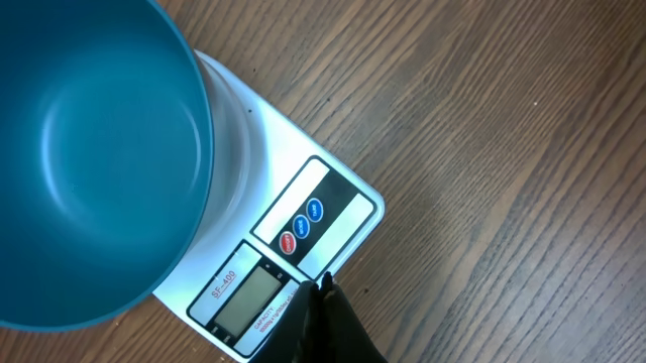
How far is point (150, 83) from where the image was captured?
0.20 m

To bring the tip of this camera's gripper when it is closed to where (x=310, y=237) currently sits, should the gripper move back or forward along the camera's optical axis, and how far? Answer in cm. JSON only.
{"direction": "forward", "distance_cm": 12.2}

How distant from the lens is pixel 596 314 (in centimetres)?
21.7

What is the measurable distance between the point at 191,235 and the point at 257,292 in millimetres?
100

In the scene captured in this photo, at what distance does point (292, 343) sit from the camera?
61 millimetres

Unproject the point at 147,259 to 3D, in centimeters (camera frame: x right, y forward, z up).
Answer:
(-10.3, 19.1, -4.5)

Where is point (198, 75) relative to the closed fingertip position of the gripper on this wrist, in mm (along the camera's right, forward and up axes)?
(-51, 39, 78)

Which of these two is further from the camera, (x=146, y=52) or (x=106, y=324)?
(x=106, y=324)

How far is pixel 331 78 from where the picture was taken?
231 millimetres

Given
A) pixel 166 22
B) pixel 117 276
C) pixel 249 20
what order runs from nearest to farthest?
1. pixel 166 22
2. pixel 117 276
3. pixel 249 20

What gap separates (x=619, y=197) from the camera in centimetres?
21.4

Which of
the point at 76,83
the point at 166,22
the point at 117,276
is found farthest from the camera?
the point at 76,83

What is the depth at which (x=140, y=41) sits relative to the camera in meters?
0.19

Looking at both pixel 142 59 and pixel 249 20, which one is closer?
pixel 142 59

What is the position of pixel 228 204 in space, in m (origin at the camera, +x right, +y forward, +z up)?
(-0.061, 0.210, -0.014)

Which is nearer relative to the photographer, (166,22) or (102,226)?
(166,22)

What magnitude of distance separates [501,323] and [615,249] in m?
0.09

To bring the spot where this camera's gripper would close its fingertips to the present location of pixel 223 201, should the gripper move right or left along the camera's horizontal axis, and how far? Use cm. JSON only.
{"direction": "left", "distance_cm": 5.9}

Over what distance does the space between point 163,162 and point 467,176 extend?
7.90 inches

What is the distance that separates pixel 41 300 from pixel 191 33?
0.19m

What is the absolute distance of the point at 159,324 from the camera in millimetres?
249

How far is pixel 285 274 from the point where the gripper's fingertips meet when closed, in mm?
131

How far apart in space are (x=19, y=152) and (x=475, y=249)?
0.30 meters

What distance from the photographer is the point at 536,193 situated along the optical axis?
219 mm

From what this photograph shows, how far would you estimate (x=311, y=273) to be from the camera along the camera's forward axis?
0.22 metres

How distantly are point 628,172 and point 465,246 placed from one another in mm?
115

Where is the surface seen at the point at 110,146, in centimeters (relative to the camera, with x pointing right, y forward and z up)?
(-13.8, 21.0, 2.3)
